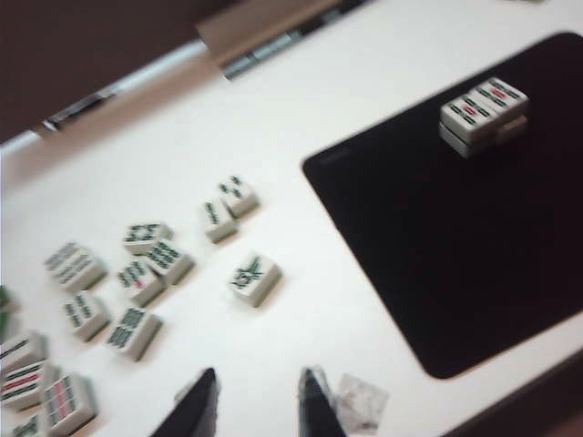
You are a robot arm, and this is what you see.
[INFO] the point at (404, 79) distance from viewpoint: 533 mm
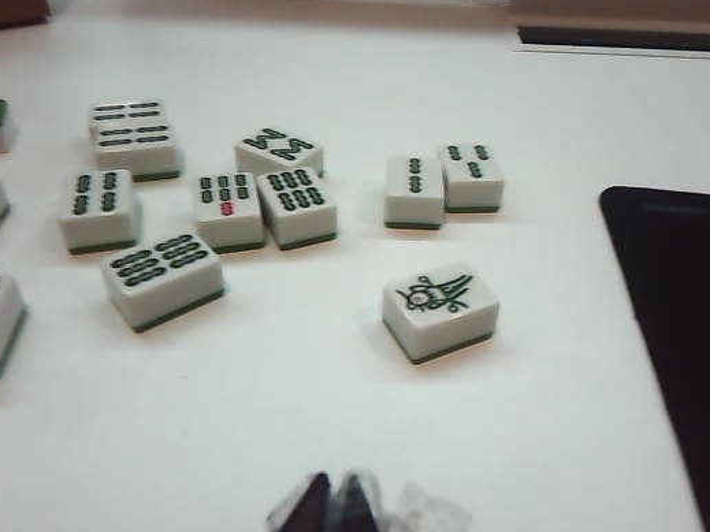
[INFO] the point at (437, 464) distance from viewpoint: 230 mm
